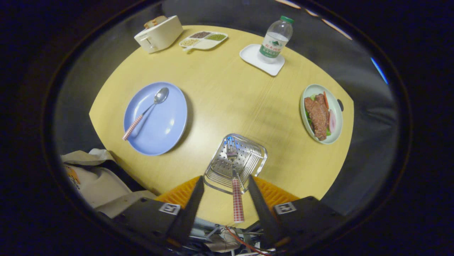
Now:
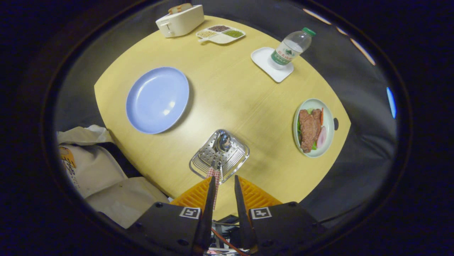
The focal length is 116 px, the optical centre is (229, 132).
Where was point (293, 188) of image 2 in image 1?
[317, 179]
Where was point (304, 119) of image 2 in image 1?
[311, 106]
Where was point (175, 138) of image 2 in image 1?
[182, 155]
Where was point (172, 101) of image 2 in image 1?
[170, 119]
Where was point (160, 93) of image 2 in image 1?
[157, 110]
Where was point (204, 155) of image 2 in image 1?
[217, 166]
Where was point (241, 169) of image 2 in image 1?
[261, 173]
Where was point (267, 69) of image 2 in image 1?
[259, 65]
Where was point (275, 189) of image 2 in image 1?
[299, 185]
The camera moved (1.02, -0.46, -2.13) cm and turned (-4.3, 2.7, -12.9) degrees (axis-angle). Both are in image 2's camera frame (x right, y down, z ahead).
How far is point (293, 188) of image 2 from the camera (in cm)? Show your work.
Match in image 1: (317, 179)
Lens distortion: too large to triangulate
Estimated depth ≈ 32.7 cm
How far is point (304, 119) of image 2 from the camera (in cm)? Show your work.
Match in image 1: (311, 106)
Lens distortion: too large to triangulate
Estimated depth ≈ 29.1 cm
